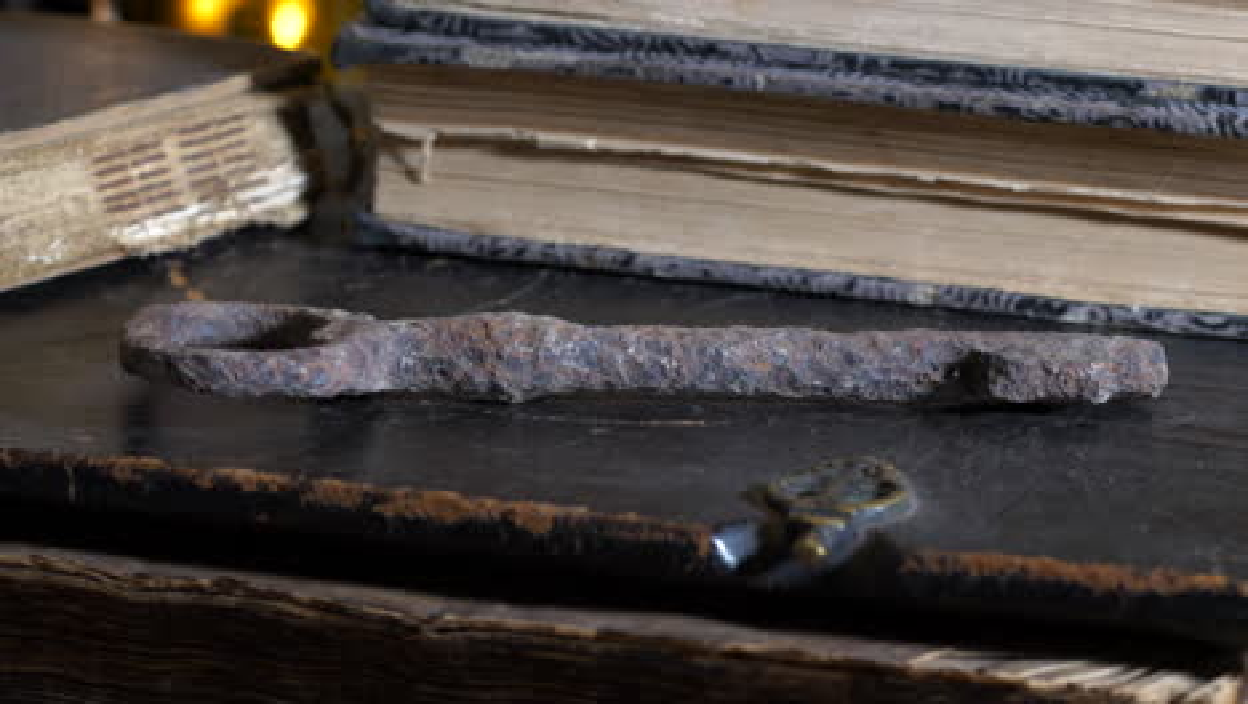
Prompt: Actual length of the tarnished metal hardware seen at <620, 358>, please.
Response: 4.8 in

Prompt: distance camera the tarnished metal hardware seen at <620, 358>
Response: 12.0 in

